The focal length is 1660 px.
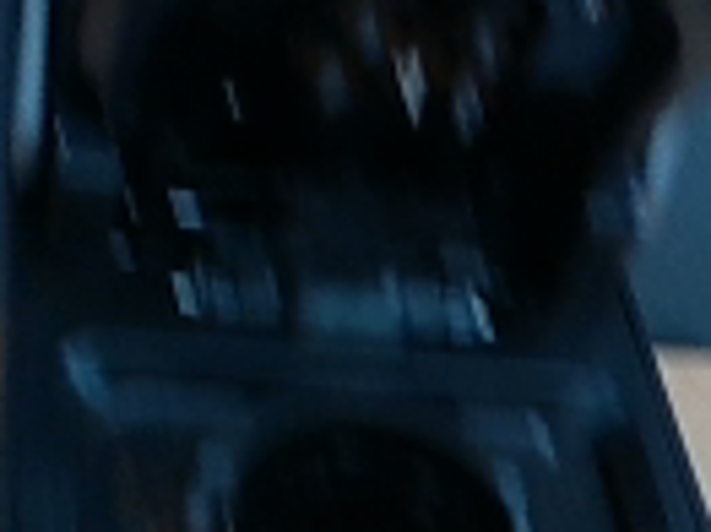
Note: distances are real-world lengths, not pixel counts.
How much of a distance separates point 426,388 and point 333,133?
0.049 m

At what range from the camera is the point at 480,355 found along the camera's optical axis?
30.0cm

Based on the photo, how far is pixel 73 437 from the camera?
26.9 cm

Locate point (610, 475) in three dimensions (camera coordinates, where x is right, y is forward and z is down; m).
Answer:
(0.045, 0.294, 0.037)

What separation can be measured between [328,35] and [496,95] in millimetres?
35

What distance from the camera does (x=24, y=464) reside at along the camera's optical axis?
0.259 metres

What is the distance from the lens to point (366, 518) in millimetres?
291

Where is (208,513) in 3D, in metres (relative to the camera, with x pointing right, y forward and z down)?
(-0.023, 0.262, 0.039)

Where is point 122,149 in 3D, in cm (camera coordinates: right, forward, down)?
(-4.0, 28.3, -2.0)

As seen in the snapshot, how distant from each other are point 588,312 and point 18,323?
0.106 m

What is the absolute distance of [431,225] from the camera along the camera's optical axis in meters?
0.295

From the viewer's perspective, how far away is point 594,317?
12.33 inches

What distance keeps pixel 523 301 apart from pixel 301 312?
46mm

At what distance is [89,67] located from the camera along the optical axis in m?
0.269

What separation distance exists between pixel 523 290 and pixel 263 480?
0.226ft

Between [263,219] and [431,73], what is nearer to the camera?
[431,73]

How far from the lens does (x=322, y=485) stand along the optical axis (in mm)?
287

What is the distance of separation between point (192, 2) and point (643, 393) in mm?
110

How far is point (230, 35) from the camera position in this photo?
271 mm
